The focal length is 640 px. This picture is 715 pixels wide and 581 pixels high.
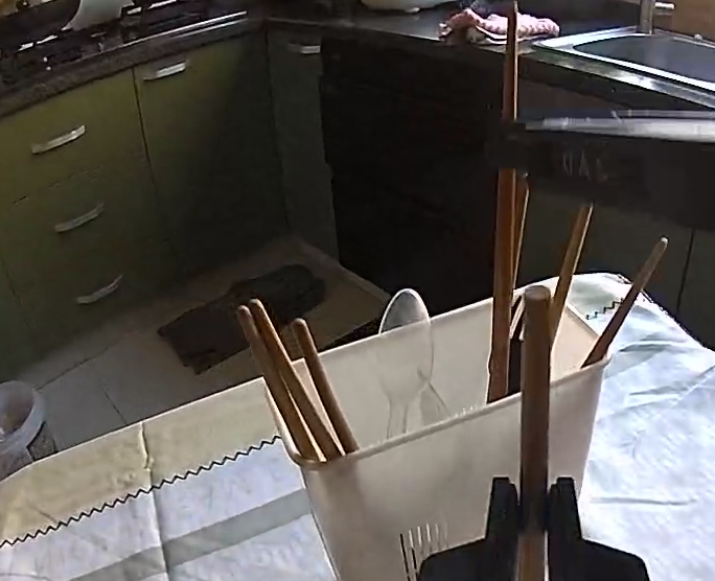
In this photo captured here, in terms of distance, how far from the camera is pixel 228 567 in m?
0.37

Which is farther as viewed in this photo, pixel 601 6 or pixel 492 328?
pixel 601 6

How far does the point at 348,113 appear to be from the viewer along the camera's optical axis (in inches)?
60.09

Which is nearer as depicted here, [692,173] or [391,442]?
[692,173]

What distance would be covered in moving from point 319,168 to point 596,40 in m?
0.84

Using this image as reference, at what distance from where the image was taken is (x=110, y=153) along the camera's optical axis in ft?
5.18

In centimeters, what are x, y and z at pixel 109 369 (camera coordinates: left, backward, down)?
(71.9, -173.5, 20.5)

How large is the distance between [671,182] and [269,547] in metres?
0.34

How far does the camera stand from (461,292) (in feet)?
4.83

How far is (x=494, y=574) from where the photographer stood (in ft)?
0.29

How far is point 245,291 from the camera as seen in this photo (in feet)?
6.39

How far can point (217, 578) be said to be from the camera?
0.37 meters

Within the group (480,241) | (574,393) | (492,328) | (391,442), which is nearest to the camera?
(391,442)

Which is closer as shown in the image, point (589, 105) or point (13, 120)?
point (589, 105)

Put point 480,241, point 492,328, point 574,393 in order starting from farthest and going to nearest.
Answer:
1. point 480,241
2. point 492,328
3. point 574,393

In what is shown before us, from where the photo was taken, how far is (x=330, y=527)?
257 mm

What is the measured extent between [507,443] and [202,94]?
5.289ft

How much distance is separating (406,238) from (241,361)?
543 millimetres

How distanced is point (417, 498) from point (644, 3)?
1324 mm

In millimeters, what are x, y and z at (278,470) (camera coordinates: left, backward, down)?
(58, -436, 123)

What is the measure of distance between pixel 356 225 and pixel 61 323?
875mm

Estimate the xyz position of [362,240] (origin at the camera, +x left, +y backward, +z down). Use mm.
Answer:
(-11, -1726, -132)

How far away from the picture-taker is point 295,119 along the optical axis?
175.5 centimetres
